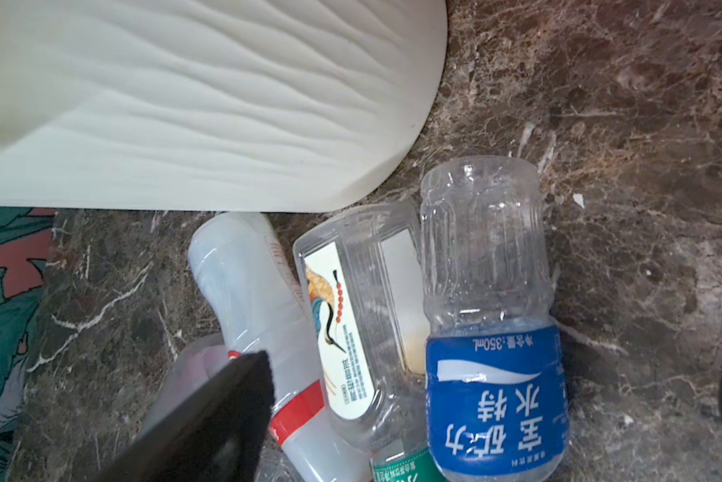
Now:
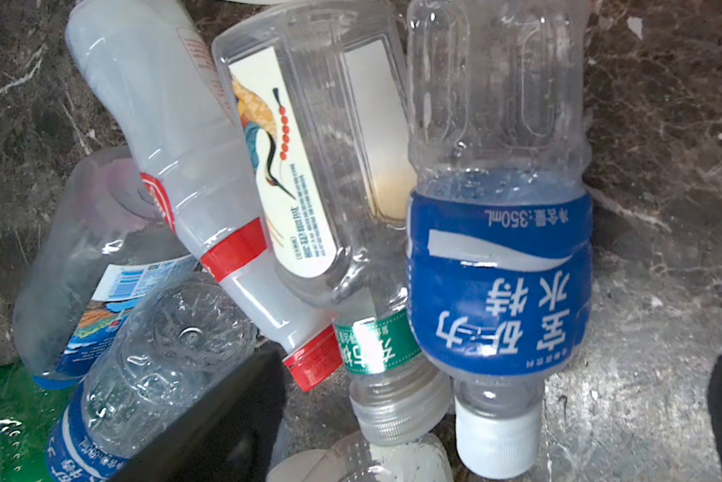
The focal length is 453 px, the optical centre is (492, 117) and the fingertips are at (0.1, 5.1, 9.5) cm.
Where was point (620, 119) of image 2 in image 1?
[579, 268]
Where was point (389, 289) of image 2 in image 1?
[416, 432]
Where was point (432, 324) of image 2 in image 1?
[443, 438]
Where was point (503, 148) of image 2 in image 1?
[482, 293]
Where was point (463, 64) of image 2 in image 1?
[453, 239]
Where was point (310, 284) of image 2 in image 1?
[354, 425]
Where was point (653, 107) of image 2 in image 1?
[599, 256]
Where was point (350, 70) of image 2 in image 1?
[385, 254]
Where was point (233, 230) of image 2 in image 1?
[296, 393]
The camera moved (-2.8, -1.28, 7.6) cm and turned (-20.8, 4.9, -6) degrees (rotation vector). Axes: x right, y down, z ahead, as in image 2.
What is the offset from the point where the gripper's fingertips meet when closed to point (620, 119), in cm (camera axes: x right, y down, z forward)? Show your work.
Match in image 1: (579, 268)
Lens distortion: small
Without the rotation = (579, 268) rotated by (20.8, -4.9, 6) degrees = (529, 103)
Disparity in x = 529 - 620 = -91 px
Pixels from centre = 529 - 492 = 37 px
Depth = (focal length * move right - pixels from centre * move ahead) / disparity = (453 * (-2.8) - 37 * 7.6) / (-91) = (-1268.4 - 281.2) / (-91) = -1549.6 / (-91) = 17.0 cm
Right of the camera = (x - centre x) * depth / focal length = (620 - 492) * 17.0 / 453 = 4.8 cm
Down from the camera = (y - centre y) * depth / focal length = (119 - 117) * 17.0 / 453 = 0.1 cm
From the fingertips = (right, down, depth) - fingertips = (4.8, 0.1, 17.0) - (0.1, 5.1, 9.5) = (4.7, -5.0, 7.5) cm
Between the fingers? no
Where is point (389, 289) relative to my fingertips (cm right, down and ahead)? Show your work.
Match in image 1: (416, 432)
Lens distortion: small, but non-square pixels can throw off triangulation
Depth by eye ≈ 17.2 cm
Right of the camera ≈ -3.9 cm
Down from the camera ≈ 6.1 cm
From the fingertips = (right, down, depth) - fingertips = (-3.9, 6.1, 17.2) - (0.1, 5.1, 9.5) = (-4.0, 1.0, 7.7) cm
Between the fingers? no
